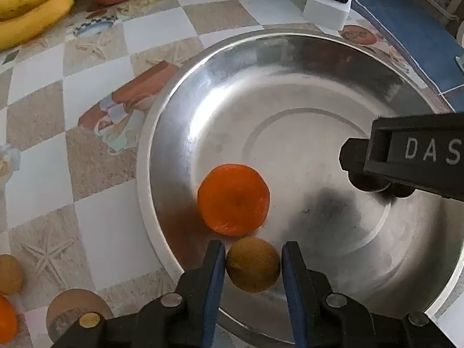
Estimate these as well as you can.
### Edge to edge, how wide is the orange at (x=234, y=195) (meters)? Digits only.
0.039

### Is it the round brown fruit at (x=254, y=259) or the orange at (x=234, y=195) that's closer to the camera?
round brown fruit

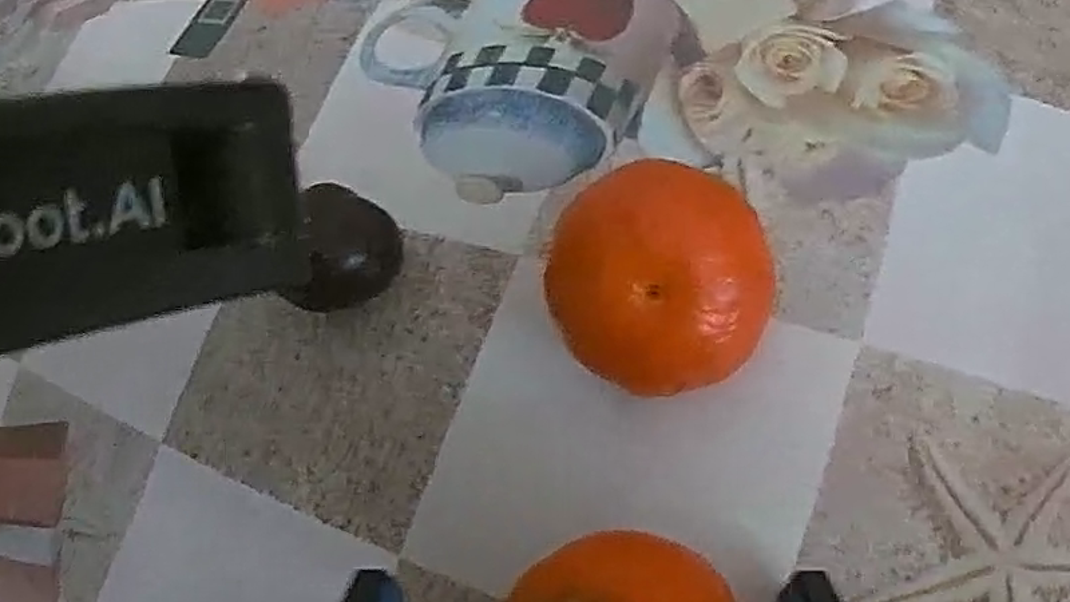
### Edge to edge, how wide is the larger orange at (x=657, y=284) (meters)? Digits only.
0.036

